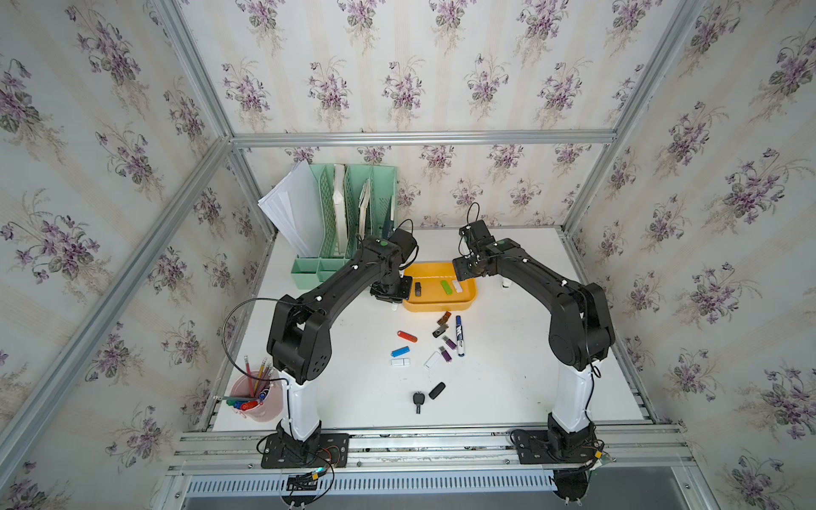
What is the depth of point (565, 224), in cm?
125.9
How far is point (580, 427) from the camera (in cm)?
63.6
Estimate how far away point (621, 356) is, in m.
0.945
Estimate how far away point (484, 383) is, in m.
0.852
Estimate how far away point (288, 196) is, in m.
0.947
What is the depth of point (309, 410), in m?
0.605
